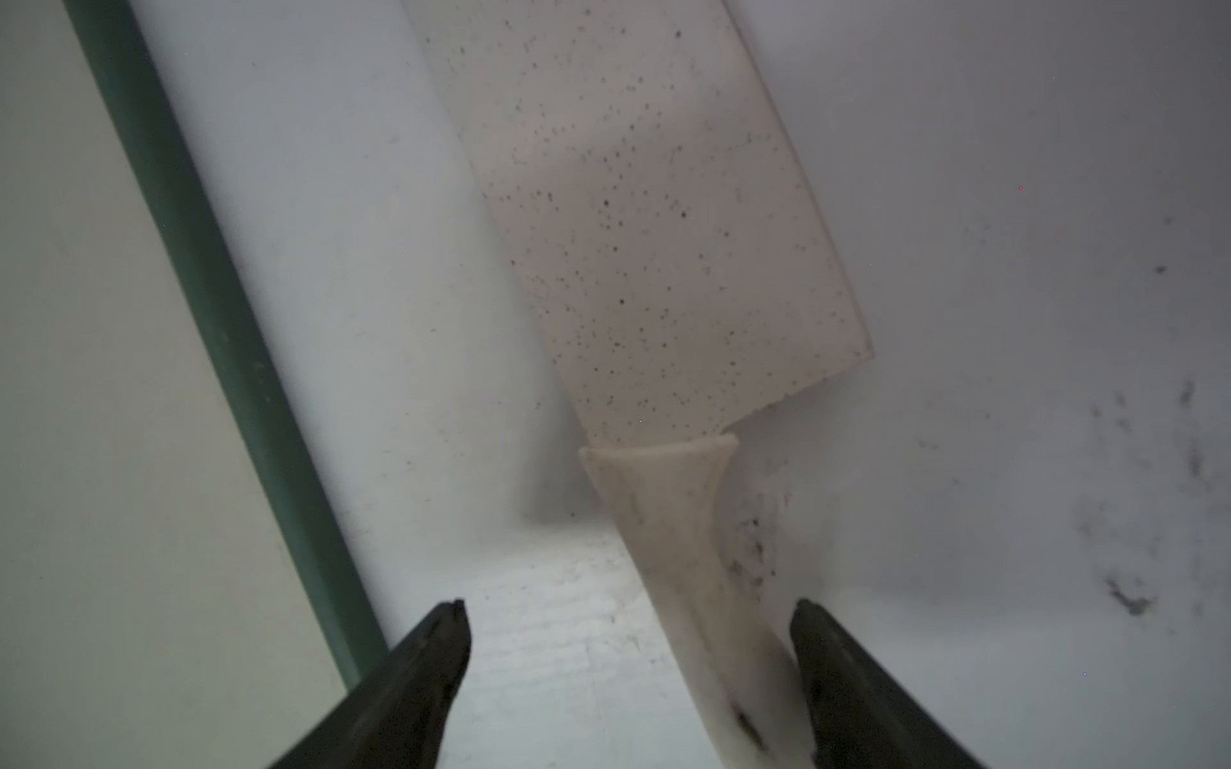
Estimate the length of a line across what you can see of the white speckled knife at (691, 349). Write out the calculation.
Real size ≈ 6.8 cm
Edge pixels: (570, 397), (849, 288)
Size in the image = √((849 - 570)² + (397 - 288)²) = 300 px
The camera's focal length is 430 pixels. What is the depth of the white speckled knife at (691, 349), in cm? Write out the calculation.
Distance from the camera = focal length × real size / size in the image = 430 × 6.8 / 300 = 9.7 cm
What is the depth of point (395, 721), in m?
0.070
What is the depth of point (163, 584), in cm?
13.3
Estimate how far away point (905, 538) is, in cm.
10.2
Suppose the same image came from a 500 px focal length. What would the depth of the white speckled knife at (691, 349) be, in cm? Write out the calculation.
Distance from the camera = focal length × real size / size in the image = 500 × 6.8 / 300 = 11.3 cm
